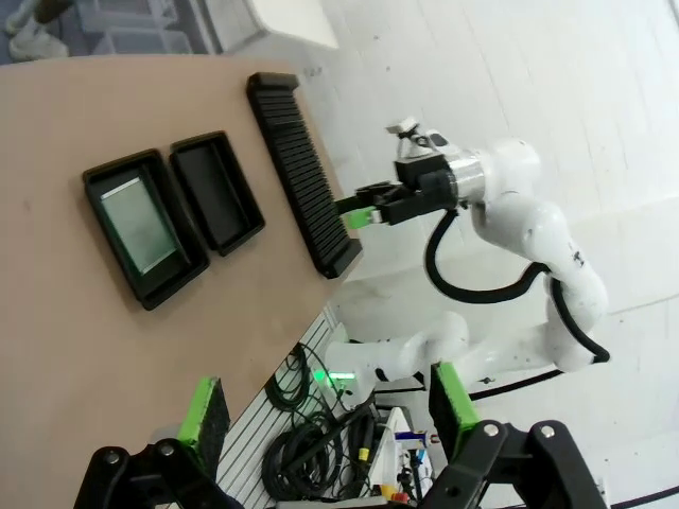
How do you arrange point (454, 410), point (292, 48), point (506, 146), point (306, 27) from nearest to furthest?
point (454, 410) < point (506, 146) < point (306, 27) < point (292, 48)

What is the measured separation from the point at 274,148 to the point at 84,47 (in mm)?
1204

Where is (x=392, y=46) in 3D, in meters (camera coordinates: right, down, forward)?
(0.268, -1.073, 1.717)

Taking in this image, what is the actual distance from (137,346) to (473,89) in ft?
5.853

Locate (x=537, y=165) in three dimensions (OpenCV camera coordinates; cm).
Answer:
(33.3, -15.7, 57.2)

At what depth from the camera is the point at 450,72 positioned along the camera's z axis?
1.665 m

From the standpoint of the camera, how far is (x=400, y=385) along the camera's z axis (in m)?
2.299

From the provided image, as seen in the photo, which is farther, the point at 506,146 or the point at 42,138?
the point at 506,146

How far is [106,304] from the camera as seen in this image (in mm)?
406

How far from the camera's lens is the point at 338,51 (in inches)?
71.37

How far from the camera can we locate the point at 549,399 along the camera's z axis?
2.061 metres

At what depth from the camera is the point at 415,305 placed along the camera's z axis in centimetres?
209.9

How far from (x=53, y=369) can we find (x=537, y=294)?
200.5cm

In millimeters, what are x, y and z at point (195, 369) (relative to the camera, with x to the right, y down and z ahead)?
(-203, 157, 506)

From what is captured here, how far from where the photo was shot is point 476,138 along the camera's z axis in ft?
5.670

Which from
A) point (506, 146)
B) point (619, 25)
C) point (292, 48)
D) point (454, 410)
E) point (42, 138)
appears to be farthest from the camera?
point (292, 48)

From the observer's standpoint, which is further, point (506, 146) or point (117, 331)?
point (506, 146)

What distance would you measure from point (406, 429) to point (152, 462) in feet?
4.642

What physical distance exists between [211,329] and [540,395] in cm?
223.5

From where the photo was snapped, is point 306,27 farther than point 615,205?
No

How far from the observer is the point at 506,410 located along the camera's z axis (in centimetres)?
220.0

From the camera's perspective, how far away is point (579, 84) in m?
1.448

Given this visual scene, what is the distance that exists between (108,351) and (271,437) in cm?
52.9
